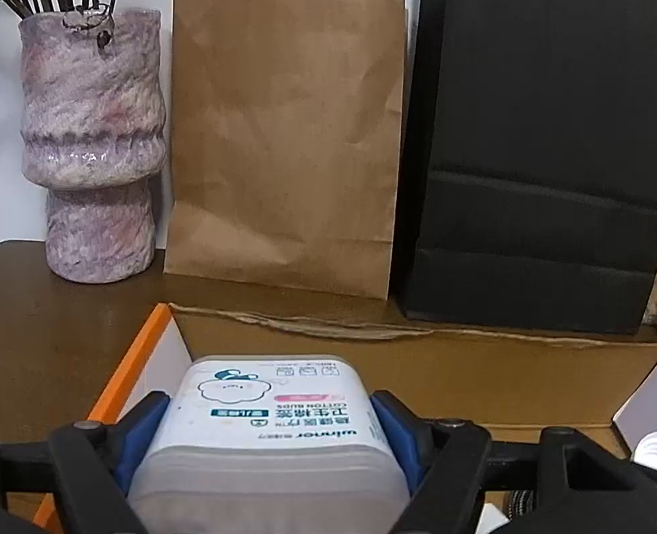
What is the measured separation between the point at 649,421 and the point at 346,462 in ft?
0.918

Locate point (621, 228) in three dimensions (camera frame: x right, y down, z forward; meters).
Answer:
(0.267, -0.035, 0.395)

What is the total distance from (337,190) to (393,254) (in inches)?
3.38

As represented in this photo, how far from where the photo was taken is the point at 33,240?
512mm

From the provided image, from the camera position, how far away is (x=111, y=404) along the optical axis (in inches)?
7.26

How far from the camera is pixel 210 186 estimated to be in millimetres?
437

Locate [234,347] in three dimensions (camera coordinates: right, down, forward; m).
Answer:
(-0.052, 0.045, 0.276)

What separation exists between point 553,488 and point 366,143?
1.200 ft

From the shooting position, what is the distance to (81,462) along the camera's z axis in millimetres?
76

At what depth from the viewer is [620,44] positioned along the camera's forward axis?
1.095 ft

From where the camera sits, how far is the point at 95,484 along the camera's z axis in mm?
70

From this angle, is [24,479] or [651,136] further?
[651,136]

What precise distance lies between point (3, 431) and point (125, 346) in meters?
0.117

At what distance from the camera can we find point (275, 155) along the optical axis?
41.6 cm

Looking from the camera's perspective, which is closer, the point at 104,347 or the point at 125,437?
the point at 125,437

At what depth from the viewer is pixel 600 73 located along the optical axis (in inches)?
13.57

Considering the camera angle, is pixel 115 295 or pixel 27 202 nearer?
pixel 115 295
